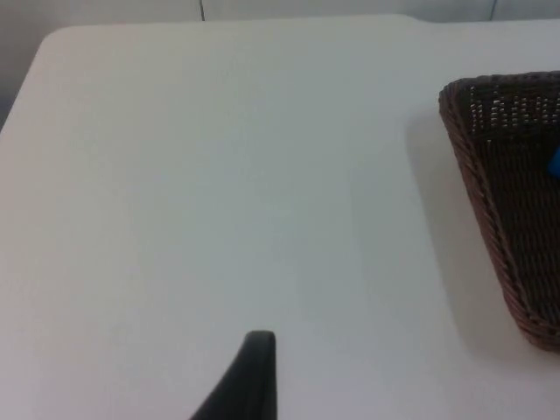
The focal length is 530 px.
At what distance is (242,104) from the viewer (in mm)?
628

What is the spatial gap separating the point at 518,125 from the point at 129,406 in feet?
1.51

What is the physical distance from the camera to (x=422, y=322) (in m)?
0.44

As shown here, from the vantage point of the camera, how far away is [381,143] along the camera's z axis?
580mm

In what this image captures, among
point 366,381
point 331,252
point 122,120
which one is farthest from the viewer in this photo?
point 122,120

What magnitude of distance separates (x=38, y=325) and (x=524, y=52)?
2.080ft

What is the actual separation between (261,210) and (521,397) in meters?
0.27

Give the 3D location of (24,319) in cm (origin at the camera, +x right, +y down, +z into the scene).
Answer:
(-21.4, 8.3, 44.8)

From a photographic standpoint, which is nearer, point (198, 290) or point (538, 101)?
point (198, 290)

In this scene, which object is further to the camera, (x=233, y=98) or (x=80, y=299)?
(x=233, y=98)

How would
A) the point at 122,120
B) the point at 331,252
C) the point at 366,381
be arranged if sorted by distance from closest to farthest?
1. the point at 366,381
2. the point at 331,252
3. the point at 122,120

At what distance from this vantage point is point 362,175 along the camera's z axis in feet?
1.80

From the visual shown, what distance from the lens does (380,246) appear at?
1.606ft

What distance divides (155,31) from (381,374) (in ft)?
1.81

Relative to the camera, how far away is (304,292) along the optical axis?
1.506 ft

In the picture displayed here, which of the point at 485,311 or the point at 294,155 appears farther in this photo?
the point at 294,155

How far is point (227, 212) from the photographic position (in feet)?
1.71

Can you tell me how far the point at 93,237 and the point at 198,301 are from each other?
0.416 ft

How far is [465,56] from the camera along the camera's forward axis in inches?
26.78

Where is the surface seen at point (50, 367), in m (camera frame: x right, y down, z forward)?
(-0.181, 0.115, 0.420)

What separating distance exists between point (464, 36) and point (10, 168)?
0.57 metres

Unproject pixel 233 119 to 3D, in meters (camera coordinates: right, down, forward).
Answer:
(-0.057, -0.114, 0.611)

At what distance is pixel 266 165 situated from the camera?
1.839 feet
